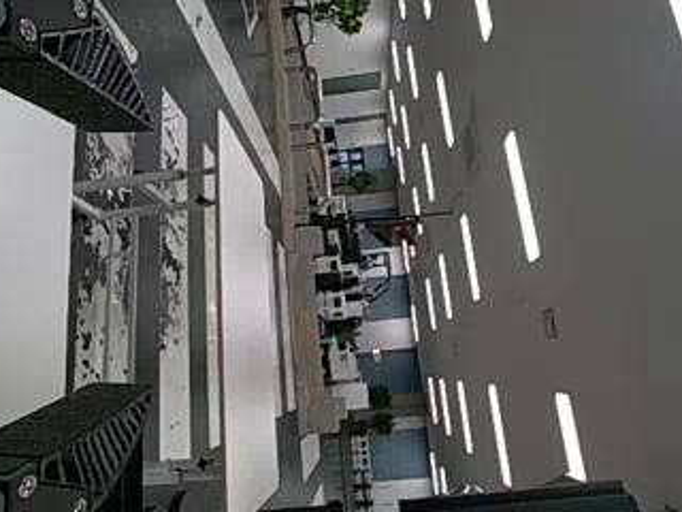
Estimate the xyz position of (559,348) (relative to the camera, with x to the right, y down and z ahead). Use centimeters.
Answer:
(183.2, 78.1, 396.4)

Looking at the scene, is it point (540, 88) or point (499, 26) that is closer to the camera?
point (540, 88)

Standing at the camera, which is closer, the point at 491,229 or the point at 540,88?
the point at 540,88

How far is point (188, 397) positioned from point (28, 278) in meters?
2.418

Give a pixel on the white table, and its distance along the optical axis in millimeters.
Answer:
(3, 265), 482 millimeters

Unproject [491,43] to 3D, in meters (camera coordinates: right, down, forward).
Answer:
(1.568, -2.229, 4.890)

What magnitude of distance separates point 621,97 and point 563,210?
1.048 meters

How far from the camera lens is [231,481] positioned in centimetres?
115.4

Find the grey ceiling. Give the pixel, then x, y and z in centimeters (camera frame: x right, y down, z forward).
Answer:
[621,257], at (173.2, 0.6, 292.5)

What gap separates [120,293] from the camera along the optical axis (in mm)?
2077

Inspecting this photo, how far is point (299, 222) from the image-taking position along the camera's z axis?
7053 mm

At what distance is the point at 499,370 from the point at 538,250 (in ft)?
7.030

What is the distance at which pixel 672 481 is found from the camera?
104.08 inches

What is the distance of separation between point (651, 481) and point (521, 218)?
235.9cm

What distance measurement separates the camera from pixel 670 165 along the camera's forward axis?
239.4cm

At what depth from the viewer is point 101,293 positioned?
76.02 inches

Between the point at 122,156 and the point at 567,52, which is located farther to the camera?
the point at 567,52

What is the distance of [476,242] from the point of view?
244.75 inches

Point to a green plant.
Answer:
[344, 11]

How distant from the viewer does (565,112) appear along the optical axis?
11.321 feet
